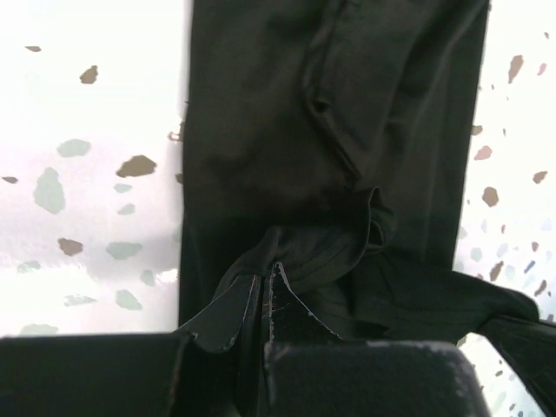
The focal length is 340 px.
1. Estimate depth: pixel 94,134. No need to be exact.
17 cm.
2. Estimate depth: pixel 135,142. No need to be exact.
17 cm.
3. Estimate depth: pixel 314,25. No need to be exact.
19 cm.
4. Estimate depth: pixel 9,133. No need to be exact.
15 cm.
5. Estimate depth: pixel 82,89. No need to be exact.
16 cm.
6. Estimate depth: pixel 144,104. No need to be exact.
17 cm.
7. Is pixel 114,94 more than 30 cm from where the picture was taken?
No.
